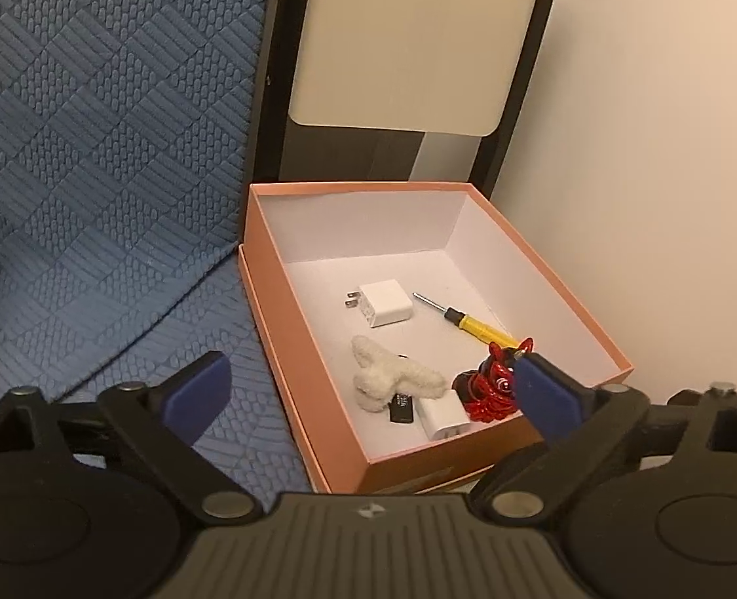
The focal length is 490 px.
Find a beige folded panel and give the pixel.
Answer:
(416, 18)

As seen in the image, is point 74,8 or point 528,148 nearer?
point 74,8

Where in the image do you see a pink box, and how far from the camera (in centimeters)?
[570, 305], 52.4 centimeters

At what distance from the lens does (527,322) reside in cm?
58.8

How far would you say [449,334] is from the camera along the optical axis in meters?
0.62

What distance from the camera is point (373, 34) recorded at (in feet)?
1.65

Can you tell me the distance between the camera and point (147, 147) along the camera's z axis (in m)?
0.50

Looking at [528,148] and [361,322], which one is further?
[528,148]

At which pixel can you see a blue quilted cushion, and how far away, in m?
[101, 96], 0.441 m

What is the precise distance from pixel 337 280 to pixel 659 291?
45.1 centimetres

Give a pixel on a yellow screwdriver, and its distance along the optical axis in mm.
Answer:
(473, 324), 608 mm

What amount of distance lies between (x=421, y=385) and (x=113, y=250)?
1.308ft

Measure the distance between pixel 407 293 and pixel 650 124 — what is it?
1.361 ft

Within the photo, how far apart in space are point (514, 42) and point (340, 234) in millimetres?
354

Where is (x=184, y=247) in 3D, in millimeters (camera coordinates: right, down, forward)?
(-232, -62, 588)

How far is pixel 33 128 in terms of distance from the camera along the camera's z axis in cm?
42.7

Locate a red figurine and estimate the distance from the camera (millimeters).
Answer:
(489, 387), 513 millimeters

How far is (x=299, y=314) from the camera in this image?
0.42 metres

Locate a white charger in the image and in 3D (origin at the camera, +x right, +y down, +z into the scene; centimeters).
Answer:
(386, 302), at (2.1, 0.4, 59.9)

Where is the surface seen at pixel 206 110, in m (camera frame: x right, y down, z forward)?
(-0.183, -0.207, 0.500)

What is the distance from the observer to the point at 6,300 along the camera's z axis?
1.478ft

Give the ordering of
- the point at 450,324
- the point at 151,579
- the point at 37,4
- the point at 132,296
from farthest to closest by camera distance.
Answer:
the point at 450,324
the point at 132,296
the point at 37,4
the point at 151,579

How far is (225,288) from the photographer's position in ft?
1.91
